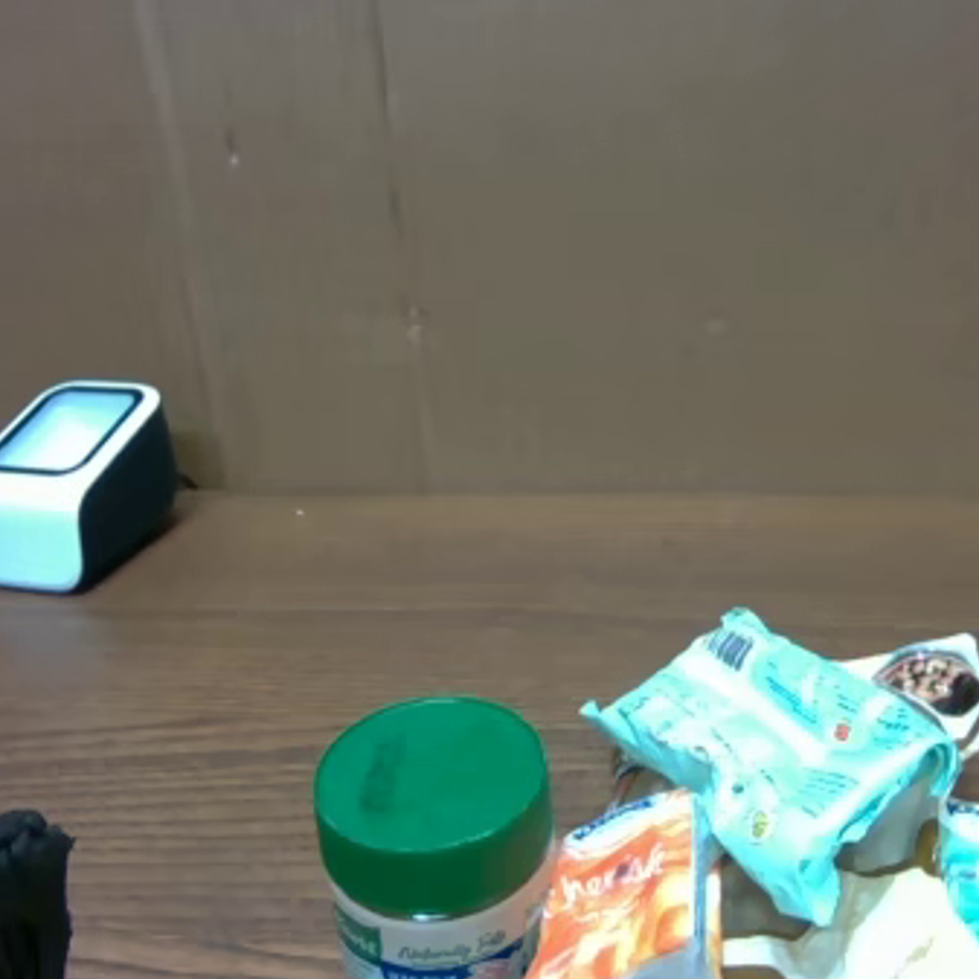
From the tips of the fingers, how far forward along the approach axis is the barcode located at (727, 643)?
Along the gripper's pointing direction, the barcode located at (727, 643) lies ahead of the fingertips by 8.7 in.

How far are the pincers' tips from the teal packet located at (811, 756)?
The distance separating the teal packet located at (811, 756) from the fingertips is 8.3 in.

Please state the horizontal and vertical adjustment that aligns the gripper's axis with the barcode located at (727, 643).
In the gripper frame, pointing the fingers straight at the barcode located at (727, 643) calls for a shift of 2.3 in right and 4.4 in down.

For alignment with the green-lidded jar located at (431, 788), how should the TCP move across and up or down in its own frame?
The sideways and vertical offset from the gripper's axis to the green-lidded jar located at (431, 788) is 1.4 in left and 3.9 in down.

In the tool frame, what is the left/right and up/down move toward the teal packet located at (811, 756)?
To center the teal packet located at (811, 756) on the tool axis, the gripper moves 3.0 in right and 4.5 in down.

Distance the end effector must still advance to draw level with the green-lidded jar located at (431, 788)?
In the gripper's forward direction, the gap from the tips to the green-lidded jar located at (431, 788) measures 5.1 in.

